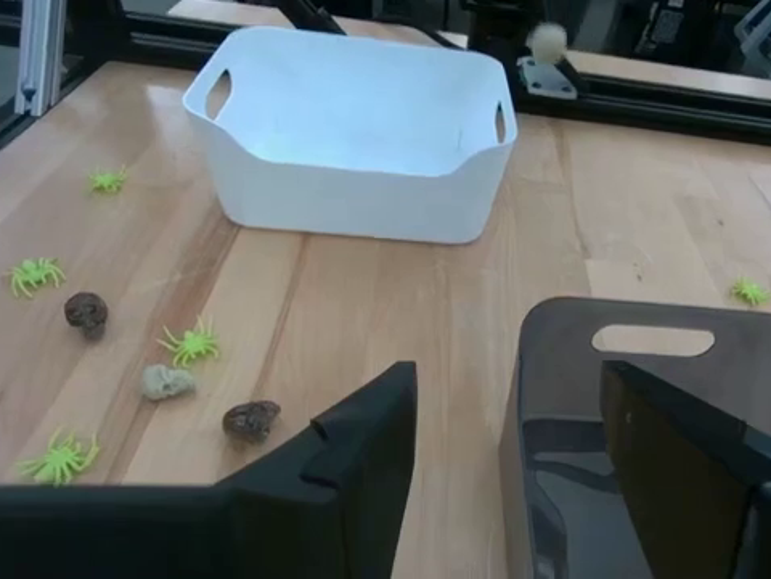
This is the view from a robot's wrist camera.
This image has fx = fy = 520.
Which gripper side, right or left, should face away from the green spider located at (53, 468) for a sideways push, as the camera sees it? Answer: Right.
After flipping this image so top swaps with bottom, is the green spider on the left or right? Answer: Left.
